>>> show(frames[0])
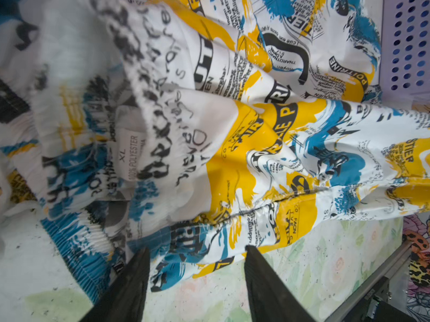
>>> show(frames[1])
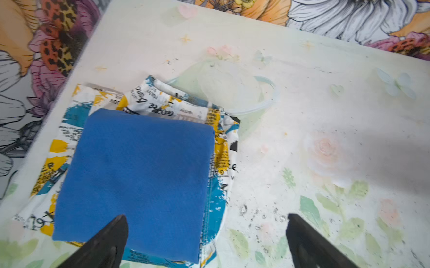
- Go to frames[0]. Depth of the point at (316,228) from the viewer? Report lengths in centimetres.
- Around 29.4 centimeters.
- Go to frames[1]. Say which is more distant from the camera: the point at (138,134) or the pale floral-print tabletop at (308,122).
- The pale floral-print tabletop at (308,122).
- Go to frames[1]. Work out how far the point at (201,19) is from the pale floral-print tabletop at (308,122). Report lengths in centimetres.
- Around 35.8 centimeters.
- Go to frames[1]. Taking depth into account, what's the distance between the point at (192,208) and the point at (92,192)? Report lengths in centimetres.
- Around 12.9 centimeters.
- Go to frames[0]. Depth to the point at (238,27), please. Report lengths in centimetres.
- Around 16.1 centimeters.
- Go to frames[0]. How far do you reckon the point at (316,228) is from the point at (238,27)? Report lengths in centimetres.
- Around 27.9 centimeters.
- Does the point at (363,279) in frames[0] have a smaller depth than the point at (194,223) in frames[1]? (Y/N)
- N.
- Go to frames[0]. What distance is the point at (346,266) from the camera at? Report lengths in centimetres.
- Around 36.8 centimeters.
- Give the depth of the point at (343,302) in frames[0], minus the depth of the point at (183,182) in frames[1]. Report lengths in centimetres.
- 16.3 centimeters.
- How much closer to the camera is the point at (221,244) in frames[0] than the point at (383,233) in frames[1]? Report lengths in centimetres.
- 18.4 centimeters.
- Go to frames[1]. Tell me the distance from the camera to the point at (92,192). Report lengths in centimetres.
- Around 20.4 centimeters.
